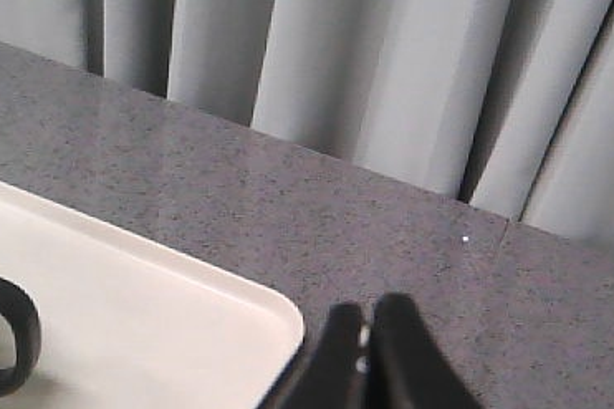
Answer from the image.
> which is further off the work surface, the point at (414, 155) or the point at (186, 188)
The point at (414, 155)
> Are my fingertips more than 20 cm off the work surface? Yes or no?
Yes
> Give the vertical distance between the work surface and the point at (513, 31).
12.7 cm
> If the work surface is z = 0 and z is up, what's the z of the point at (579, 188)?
4.2 cm
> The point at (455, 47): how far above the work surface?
12.2 cm
